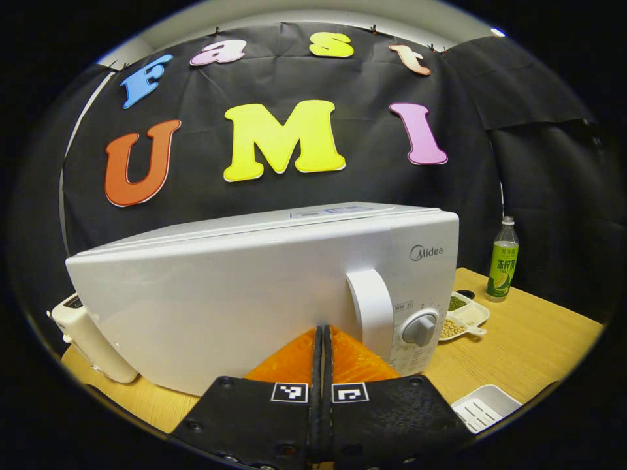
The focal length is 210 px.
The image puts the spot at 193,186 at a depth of 20.2 inches.
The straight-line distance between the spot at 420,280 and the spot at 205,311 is 6.5 inches.
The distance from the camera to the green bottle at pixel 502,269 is 11.3 inches.
